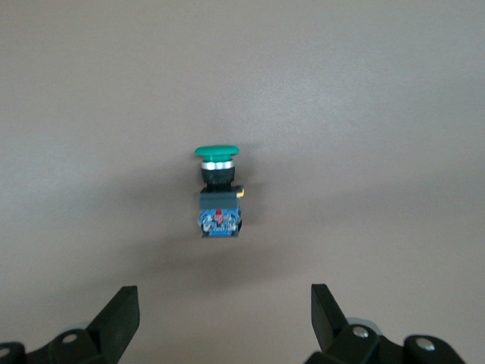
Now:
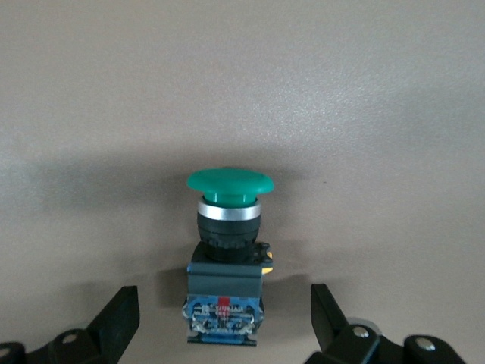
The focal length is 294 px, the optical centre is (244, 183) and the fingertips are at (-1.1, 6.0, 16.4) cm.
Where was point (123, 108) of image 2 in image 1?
[150, 110]
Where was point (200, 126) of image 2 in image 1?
[199, 123]
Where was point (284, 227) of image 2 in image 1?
[250, 175]
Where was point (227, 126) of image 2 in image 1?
[214, 122]
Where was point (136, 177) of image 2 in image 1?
[166, 155]
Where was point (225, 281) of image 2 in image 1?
[218, 201]
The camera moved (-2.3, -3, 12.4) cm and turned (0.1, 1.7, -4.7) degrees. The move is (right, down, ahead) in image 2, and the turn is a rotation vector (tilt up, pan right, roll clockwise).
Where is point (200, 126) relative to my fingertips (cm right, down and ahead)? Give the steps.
In image 1: (199, 123)
Lens distortion: small
With the camera's turn undone = (199, 123) rotated by (-0.1, -1.7, 4.7) degrees = (195, 119)
Disparity in y = 119 - 126 = -7 px, too small to triangulate
Estimated depth ~ 15.0 cm
Right of the camera = (x - centre x) * depth / focal length = (200 - 244) * 15.0 / 294 = -2.2 cm
Down from the camera = (y - centre y) * depth / focal length = (126 - 183) * 15.0 / 294 = -2.9 cm
Offset = (right, down, depth) - fingertips = (-2.2, -2.9, 15.0) - (-1.1, 6.0, 16.4) = (-1.1, -8.9, -1.4) cm
Between the fingers? no
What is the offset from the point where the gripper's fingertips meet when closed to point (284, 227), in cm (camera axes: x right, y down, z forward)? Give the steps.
In image 1: (250, 175)
Lens distortion: small
With the camera's turn undone = (250, 175) rotated by (-0.1, -1.7, 4.7) degrees = (242, 176)
Disparity in y = 176 - 227 = -51 px
Pixels from centre = 176 - 183 = -7 px
Depth = (focal length * move down - pixels from centre * move ahead) / disparity = (294 * (-3) - (-7) * 12.4) / (-51) = (-882 - (-86.8)) / (-51) = -795.2 / (-51) = 15.6 cm
Right of the camera = (x - centre x) * depth / focal length = (284 - 244) * 15.6 / 294 = 2.1 cm
Down from the camera = (y - centre y) * depth / focal length = (227 - 183) * 15.6 / 294 = 2.3 cm
Offset = (right, down, depth) - fingertips = (2.1, 2.3, 15.6) - (-1.1, 6.0, 16.4) = (3.2, -3.7, -0.8) cm
Between the fingers? no
